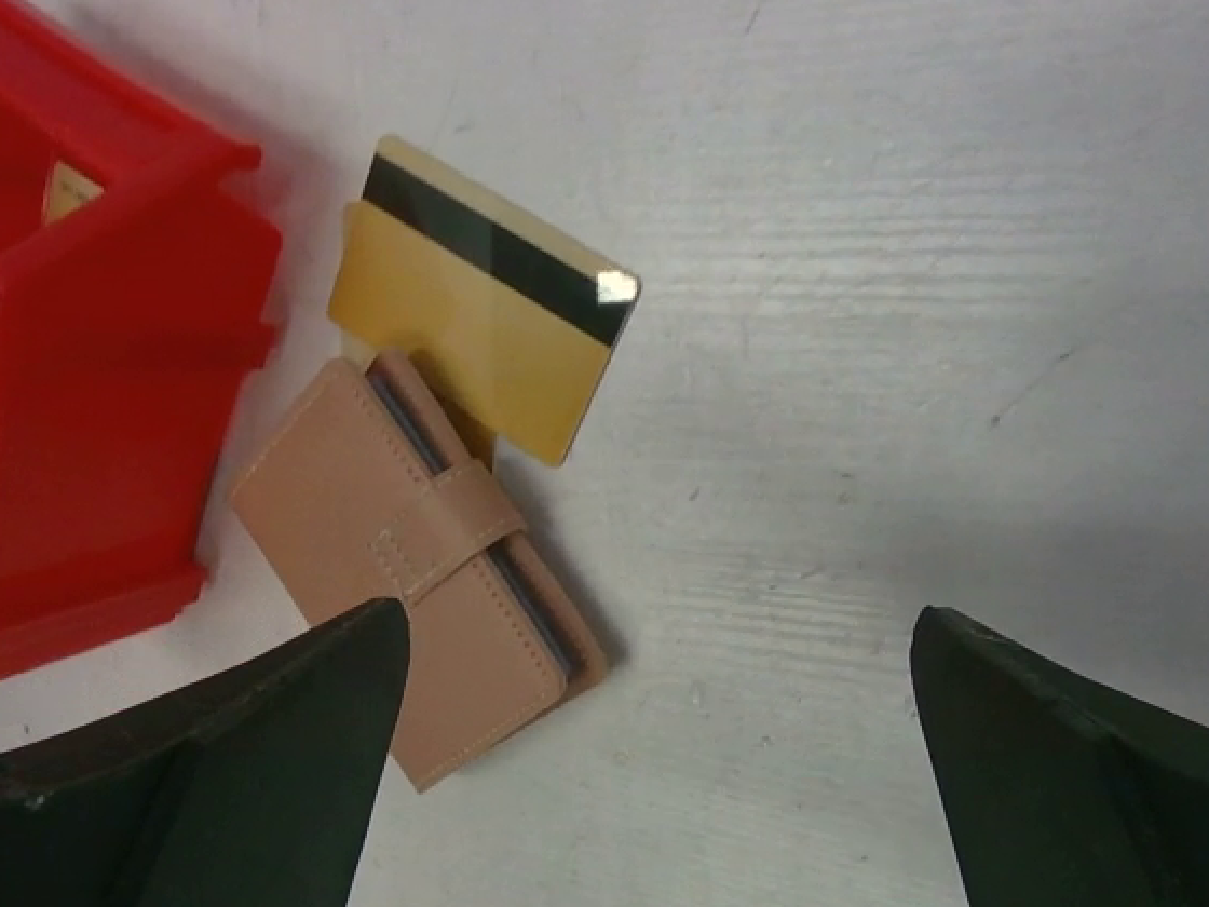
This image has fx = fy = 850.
For the gold credit card seen at (510, 314), the width is five centimetres.
Seen from the camera, the card holder seen at (342, 502) lies at a depth of twenty-two centimetres.
The camera's distance to the gold credit card seen at (510, 314) comes out to twenty-two centimetres.
distance from the card holder seen at (342, 502) to the red bin seen at (130, 268) is roughly seven centimetres
